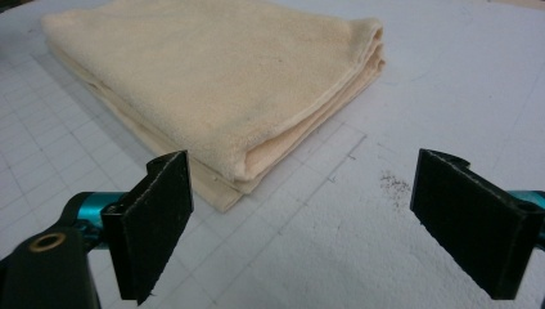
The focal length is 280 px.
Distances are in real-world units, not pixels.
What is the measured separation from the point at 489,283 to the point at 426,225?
0.025 metres

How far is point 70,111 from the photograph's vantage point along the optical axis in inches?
9.99

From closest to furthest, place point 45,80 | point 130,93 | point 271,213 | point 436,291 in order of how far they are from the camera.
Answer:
point 436,291
point 271,213
point 130,93
point 45,80

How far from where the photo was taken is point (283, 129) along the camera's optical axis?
170 mm

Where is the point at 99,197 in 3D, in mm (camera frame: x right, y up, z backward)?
(-47, -12, -75)

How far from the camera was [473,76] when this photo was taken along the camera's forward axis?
22.8 cm

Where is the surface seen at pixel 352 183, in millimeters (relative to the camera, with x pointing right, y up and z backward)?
(50, -18, -174)

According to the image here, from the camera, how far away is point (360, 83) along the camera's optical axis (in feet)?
0.723

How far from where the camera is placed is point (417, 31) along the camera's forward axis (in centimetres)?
28.4

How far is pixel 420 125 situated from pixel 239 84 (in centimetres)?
13.5

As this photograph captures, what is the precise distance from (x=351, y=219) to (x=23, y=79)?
0.368 metres

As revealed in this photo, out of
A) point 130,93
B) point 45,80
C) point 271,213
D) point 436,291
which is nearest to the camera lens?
point 436,291

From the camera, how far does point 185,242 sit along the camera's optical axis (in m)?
0.159

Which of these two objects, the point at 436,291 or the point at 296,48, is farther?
the point at 296,48

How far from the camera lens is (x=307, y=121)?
0.611ft

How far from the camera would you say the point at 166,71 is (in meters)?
0.231

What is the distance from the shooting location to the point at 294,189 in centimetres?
17.5

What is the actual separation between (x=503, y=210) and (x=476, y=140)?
148 mm

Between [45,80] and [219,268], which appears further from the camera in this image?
[45,80]

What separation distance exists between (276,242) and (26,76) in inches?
13.40

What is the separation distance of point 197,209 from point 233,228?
2.8cm

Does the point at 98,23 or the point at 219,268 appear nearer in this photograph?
the point at 219,268

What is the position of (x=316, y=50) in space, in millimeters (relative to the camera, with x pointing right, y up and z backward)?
(36, 84, -227)
